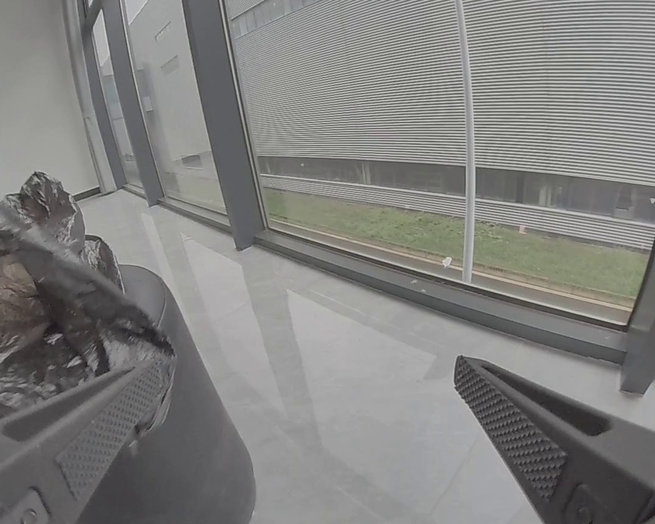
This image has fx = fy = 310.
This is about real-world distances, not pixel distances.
For the log: distance between the spot at pixel (569, 165) and the spot at pixel (338, 474)?
=> 31.0 in
What's the distance to the spot at pixel (338, 474) from the camera position?
=> 22.1 in
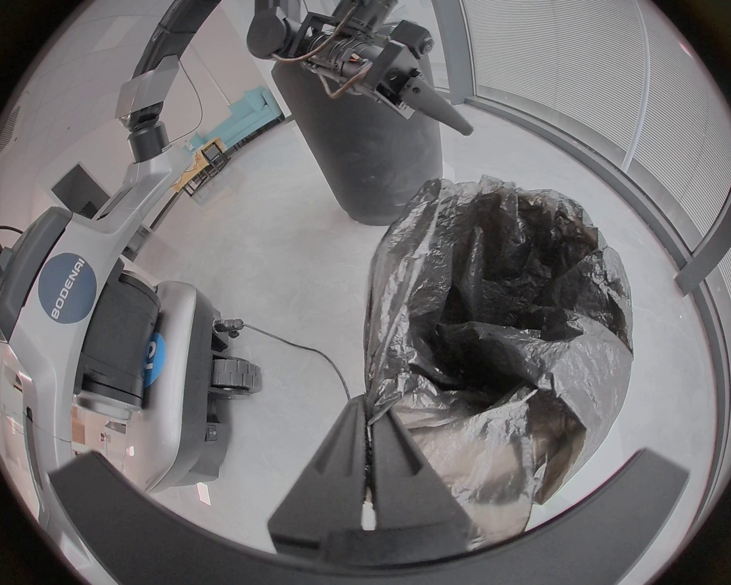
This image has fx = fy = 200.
For the log: distance between the spot at pixel (339, 361) and the spot at pixel (355, 186)?
=> 15.2 in
What's the distance to the spot at pixel (364, 181) from the camera position?
=> 16.0 in
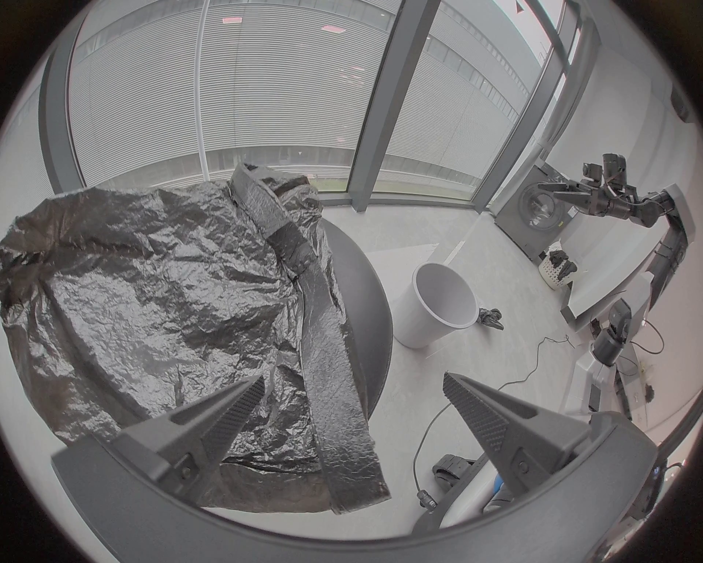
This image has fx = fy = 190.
For the log: distance between the spot at pixel (441, 116) and the spot at pixel (327, 185)?
=> 32.9 in
What's the distance to the spot at pixel (327, 185) from the camera position?
=> 40.6 in
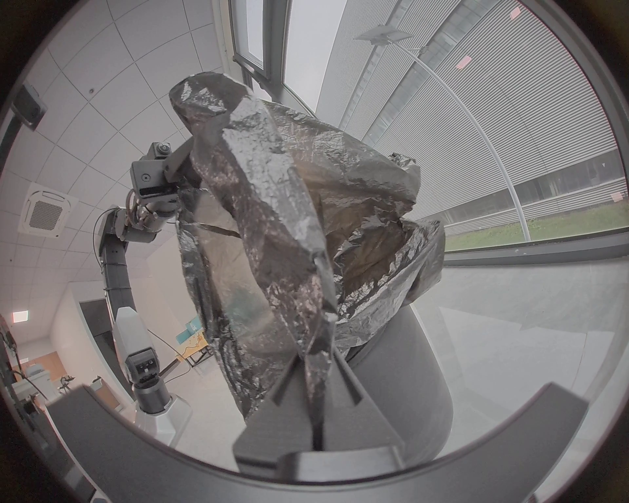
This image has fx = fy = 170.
For the log: distance between the spot at pixel (381, 372) and the spot at pixel (468, 284)?
=> 31.5 in
What's the distance to the spot at pixel (381, 372) from the camera position?
=> 5.8 in
